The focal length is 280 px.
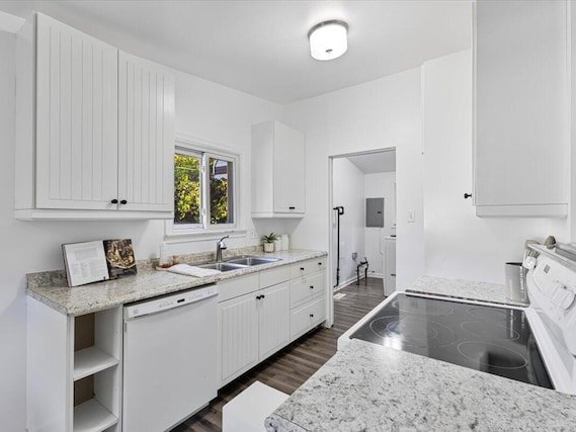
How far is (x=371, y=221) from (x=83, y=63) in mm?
5650

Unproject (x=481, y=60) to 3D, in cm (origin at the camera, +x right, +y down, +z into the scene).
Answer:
(80, -65, 118)

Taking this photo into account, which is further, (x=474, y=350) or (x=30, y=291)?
(x=30, y=291)

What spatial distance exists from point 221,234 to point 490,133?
234 centimetres

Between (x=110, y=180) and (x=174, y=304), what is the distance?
86cm

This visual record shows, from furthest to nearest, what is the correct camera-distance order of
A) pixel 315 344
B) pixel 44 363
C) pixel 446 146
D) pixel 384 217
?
pixel 384 217
pixel 315 344
pixel 446 146
pixel 44 363

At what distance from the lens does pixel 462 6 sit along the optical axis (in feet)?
5.97

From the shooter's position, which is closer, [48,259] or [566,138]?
[566,138]

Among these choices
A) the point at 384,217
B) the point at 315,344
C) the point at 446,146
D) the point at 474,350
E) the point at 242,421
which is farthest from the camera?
the point at 384,217

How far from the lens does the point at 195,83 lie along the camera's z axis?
8.83 ft

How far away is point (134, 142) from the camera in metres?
1.85

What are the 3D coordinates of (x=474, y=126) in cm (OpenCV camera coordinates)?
(79, -38, 122)

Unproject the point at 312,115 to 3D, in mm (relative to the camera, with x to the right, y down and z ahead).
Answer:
(294, -1220, 3446)

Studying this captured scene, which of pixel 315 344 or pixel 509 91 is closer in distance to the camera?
pixel 509 91

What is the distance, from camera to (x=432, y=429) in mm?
566

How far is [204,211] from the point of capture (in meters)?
2.83

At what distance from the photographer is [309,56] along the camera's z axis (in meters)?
2.42

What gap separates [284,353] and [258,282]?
878 mm

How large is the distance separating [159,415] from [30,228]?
1358 millimetres

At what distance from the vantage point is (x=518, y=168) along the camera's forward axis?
110cm

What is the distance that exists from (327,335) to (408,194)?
175 centimetres

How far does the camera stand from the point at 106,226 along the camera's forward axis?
6.63 feet

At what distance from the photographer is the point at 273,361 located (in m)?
2.57
